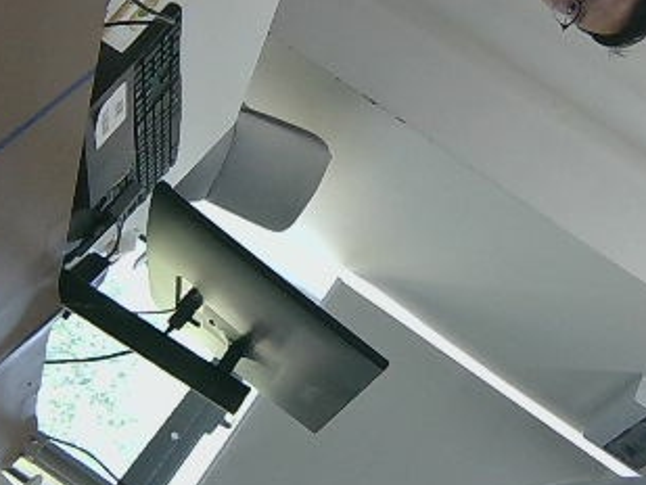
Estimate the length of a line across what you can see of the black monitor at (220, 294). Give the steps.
Real size ≈ 31.5 cm
Opposite edges: (146, 235), (350, 398)
Size in pixels = √((350 - 146)² + (398 - 235)²) = 261 px
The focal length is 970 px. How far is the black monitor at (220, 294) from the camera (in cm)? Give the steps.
Depth = focal length · real size / size in pixels = 970 · 31.5 / 261 = 117.1 cm
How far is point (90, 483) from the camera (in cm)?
134.6
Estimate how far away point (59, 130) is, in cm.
80.0
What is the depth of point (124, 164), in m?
1.156
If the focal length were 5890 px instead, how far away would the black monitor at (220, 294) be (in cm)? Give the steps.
Depth = focal length · real size / size in pixels = 5890 · 31.5 / 261 = 710.9 cm
